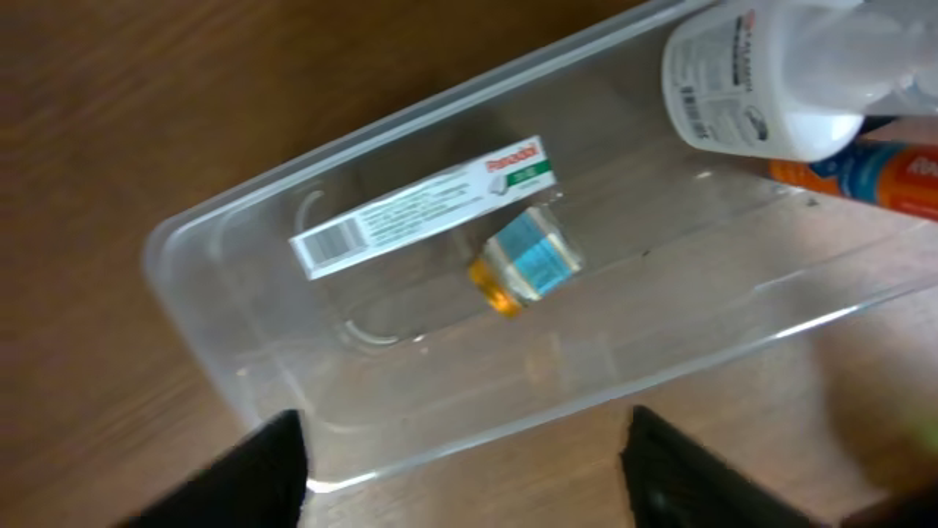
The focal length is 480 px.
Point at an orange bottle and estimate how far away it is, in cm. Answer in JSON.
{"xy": [880, 175], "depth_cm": 19.0}
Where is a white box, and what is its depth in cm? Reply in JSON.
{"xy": [425, 206], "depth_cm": 21.3}
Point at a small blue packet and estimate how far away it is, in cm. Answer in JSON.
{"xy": [529, 263], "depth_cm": 23.5}
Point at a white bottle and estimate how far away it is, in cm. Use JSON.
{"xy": [762, 74], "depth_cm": 15.7}
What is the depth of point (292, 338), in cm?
29.5
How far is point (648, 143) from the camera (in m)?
0.258
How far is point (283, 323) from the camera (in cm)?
29.2
